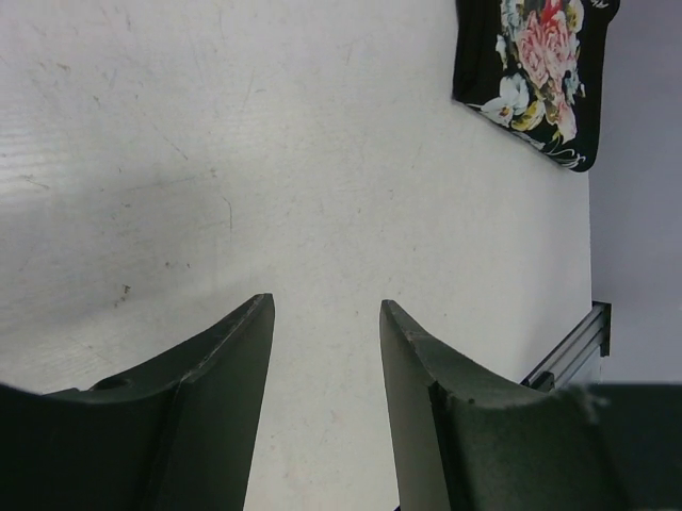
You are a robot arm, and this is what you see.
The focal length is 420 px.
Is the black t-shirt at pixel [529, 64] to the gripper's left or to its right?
right
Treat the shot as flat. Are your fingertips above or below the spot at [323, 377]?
above
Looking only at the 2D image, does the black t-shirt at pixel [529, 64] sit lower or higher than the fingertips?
higher
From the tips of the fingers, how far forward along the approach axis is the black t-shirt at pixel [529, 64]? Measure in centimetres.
32 cm
